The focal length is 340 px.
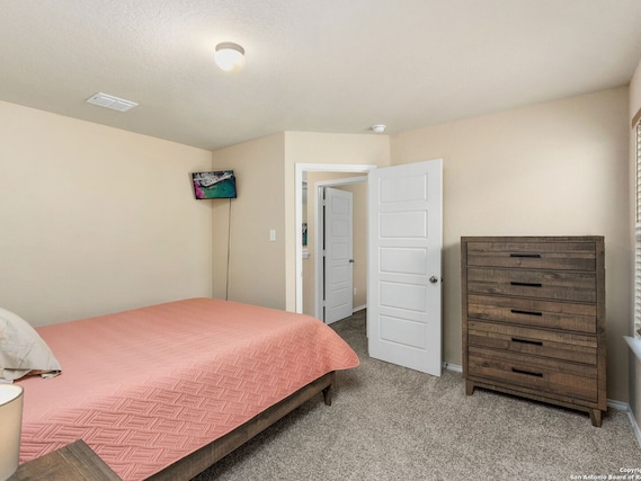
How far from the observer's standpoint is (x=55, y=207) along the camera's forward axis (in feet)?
9.10

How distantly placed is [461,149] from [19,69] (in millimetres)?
3362

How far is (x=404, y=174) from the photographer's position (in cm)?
320

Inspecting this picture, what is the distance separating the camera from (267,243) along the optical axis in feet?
11.5

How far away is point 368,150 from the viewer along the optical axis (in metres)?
3.52

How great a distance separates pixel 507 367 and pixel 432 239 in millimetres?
1148

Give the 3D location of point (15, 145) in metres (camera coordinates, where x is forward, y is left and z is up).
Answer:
(2.54, 2.41, 0.75)

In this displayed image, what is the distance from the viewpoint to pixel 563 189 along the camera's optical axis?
2680 mm

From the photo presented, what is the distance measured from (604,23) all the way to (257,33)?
1.75 m

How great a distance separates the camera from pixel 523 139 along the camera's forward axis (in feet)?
9.28

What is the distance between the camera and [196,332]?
2.09 metres

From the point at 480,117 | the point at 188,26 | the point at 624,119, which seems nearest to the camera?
the point at 188,26

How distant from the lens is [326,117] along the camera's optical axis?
9.78 feet

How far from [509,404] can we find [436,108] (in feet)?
7.74

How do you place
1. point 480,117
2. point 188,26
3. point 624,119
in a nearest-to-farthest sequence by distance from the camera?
1. point 188,26
2. point 624,119
3. point 480,117

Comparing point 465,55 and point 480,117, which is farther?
point 480,117

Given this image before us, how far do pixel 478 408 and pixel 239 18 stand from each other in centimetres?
288

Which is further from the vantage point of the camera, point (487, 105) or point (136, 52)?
point (487, 105)

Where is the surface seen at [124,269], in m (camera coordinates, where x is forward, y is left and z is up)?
(3.24, 1.95, -0.29)

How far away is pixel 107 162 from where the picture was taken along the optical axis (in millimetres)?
3094

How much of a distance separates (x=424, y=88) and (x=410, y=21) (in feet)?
2.67

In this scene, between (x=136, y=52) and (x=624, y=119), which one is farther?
(x=624, y=119)

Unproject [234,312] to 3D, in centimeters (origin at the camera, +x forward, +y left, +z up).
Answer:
(264, 68, -57)
